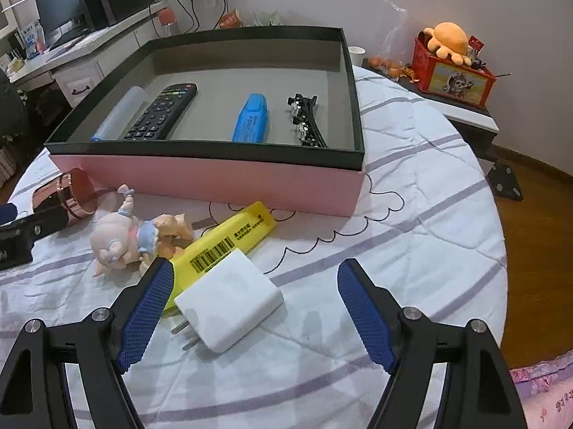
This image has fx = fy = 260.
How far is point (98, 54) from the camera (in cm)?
70.2
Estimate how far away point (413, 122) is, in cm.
22.1
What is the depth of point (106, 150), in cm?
17.5
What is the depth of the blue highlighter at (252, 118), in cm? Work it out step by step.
Real span ≈ 2.6 cm
Edges: (238, 115), (267, 122)
Span in pixels = √((267 - 238)² + (122 - 115)²) = 30 px
Depth = focal length × real span / span in pixels = 260 × 2.6 / 30 = 22.5 cm
